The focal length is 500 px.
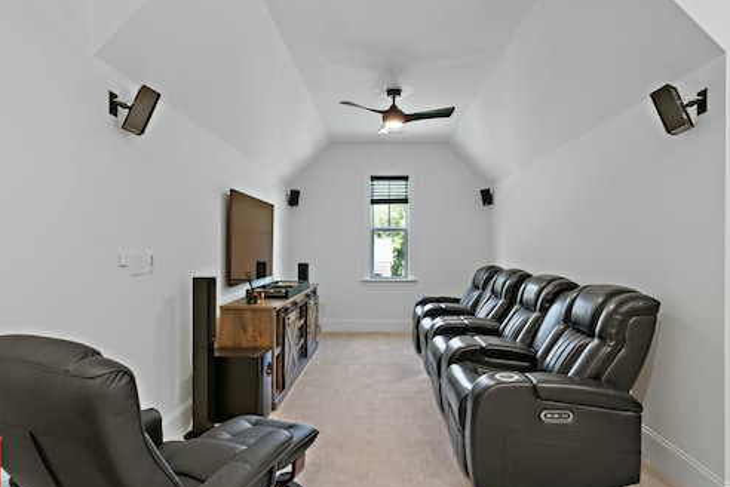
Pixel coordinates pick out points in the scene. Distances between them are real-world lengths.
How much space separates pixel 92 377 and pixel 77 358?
0.08 metres

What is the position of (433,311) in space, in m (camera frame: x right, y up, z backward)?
(0.75, -0.73, -5.36)

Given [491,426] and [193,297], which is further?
[193,297]

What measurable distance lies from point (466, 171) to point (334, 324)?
310 centimetres

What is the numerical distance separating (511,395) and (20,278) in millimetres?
2209

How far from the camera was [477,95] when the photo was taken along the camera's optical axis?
5228 millimetres

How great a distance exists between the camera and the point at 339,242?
7.64m

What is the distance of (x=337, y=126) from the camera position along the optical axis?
21.9 feet

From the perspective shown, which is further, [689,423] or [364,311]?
[364,311]

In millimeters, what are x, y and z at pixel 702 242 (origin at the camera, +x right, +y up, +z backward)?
(1687, 4, -2435)

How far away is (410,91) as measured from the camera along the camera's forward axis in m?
5.10

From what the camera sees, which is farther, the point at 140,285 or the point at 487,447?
the point at 140,285

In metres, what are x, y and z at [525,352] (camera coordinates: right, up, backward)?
(1.10, -0.74, -3.34)

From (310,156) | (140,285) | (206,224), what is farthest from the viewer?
(310,156)

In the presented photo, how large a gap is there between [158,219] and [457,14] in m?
2.43

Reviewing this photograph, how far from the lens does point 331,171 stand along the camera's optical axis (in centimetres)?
764

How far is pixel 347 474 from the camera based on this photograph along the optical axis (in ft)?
9.23

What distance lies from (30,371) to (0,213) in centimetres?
94

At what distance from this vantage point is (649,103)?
9.61 ft

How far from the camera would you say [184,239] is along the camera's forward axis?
3594 millimetres

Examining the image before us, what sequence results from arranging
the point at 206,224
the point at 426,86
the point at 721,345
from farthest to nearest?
1. the point at 426,86
2. the point at 206,224
3. the point at 721,345

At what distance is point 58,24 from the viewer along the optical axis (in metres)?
2.15

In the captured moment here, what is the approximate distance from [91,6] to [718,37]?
2906 millimetres
